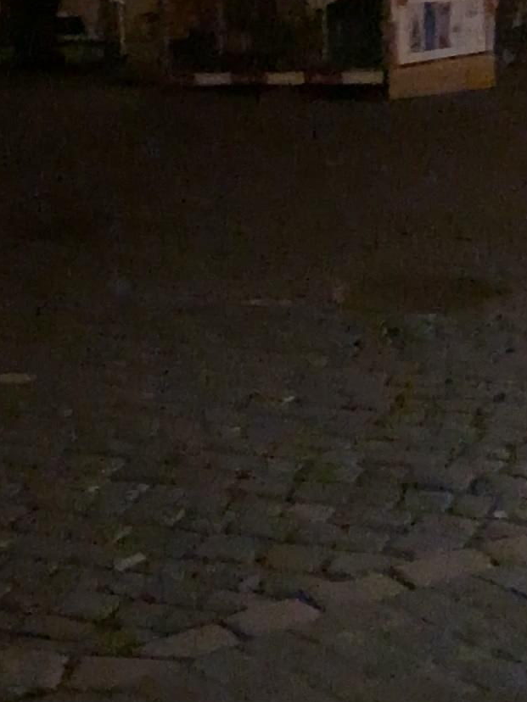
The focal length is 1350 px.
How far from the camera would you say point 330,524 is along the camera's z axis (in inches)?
128

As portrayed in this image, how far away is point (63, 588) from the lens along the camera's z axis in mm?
2956

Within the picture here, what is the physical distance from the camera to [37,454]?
150 inches

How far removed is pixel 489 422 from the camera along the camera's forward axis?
3.95 meters

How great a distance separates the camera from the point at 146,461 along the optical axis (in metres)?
3.73

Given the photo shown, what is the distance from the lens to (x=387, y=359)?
4.63 meters
